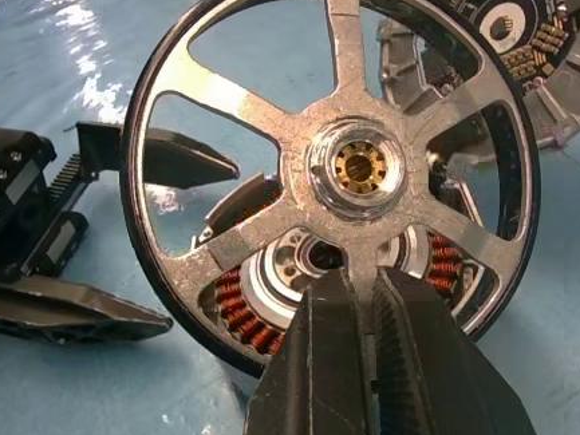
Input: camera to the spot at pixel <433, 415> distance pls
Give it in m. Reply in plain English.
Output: The z-distance from the camera to the spot at pixel <433, 415> is 0.061 metres.
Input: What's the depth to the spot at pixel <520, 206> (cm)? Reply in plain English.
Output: The camera is separated from the spot at pixel <520, 206> by 11.4 centimetres.
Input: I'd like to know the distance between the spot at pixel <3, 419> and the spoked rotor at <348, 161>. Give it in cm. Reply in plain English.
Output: Measured in 3D, the distance from the spot at pixel <3, 419> to the spoked rotor at <348, 161> is 16.5 centimetres.
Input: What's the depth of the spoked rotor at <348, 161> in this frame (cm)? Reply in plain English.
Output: The spoked rotor at <348, 161> appears at a camera distance of 10.3 centimetres.
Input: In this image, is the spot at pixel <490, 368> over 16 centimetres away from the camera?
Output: no
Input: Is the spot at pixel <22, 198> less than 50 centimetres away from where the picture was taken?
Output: yes
